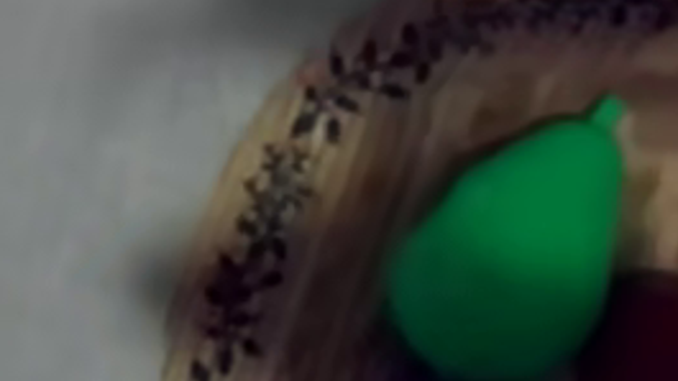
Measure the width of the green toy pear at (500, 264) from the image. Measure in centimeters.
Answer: 5.2 cm
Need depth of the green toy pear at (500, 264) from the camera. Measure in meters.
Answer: 0.260 m
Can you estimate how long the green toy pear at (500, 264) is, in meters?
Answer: 0.081 m
